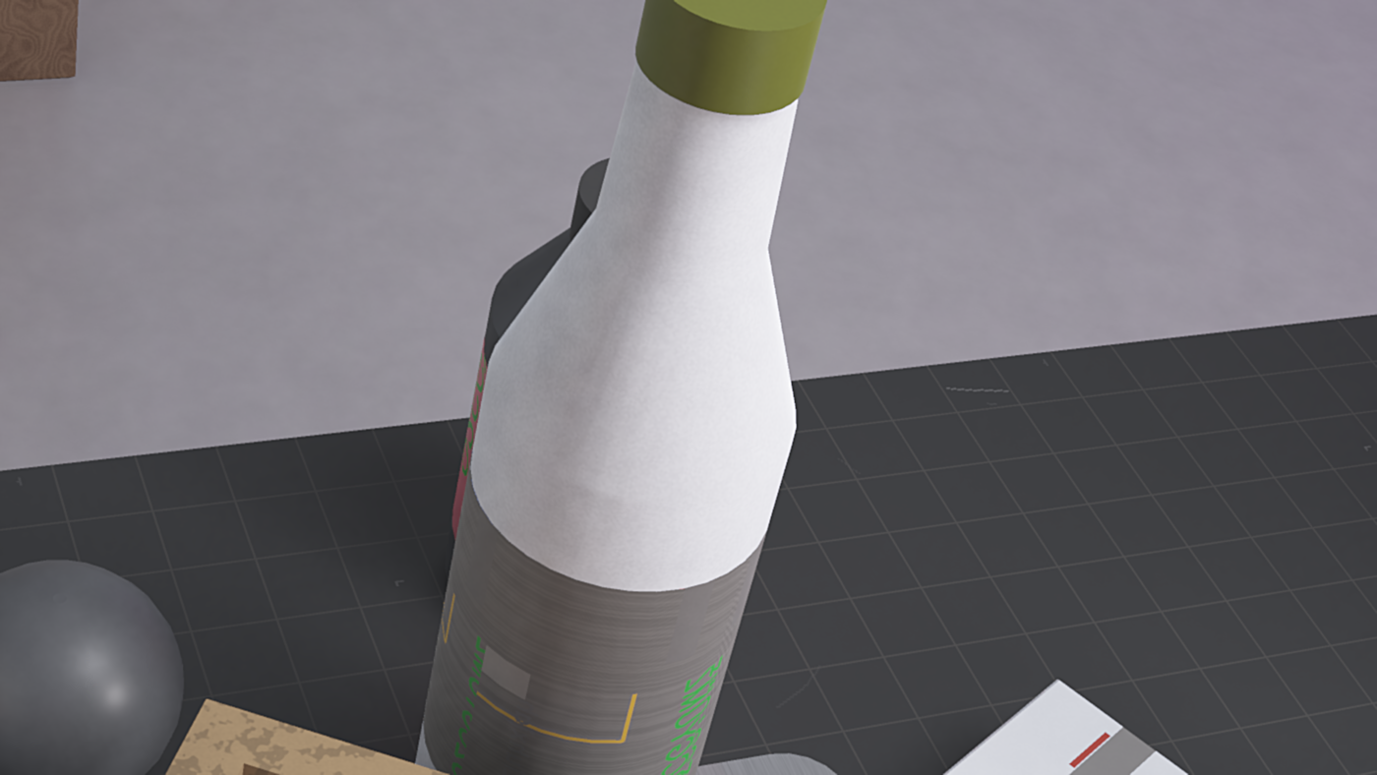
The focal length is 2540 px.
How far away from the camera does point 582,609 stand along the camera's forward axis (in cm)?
48.1

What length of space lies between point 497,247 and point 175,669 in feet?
4.772

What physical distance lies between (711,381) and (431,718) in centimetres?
11.8

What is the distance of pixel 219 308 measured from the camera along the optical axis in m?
1.870

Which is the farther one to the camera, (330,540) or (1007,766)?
(330,540)

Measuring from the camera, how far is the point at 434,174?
6.710 ft

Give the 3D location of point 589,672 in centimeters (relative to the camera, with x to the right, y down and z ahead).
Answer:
(-1.9, 5.5, 49.2)

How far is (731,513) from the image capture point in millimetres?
473

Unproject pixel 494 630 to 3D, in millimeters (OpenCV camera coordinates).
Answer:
(-38, 48, 496)

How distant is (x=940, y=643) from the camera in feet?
2.130

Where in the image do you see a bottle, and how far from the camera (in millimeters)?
[632,428], 458 millimeters

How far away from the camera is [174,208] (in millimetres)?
1949

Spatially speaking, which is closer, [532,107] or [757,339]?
[757,339]

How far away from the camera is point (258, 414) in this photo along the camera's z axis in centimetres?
179.1

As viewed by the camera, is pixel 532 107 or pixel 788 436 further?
pixel 532 107

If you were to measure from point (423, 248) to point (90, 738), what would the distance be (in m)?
1.458

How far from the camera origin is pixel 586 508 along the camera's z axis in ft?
1.528

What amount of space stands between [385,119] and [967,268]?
49.5cm
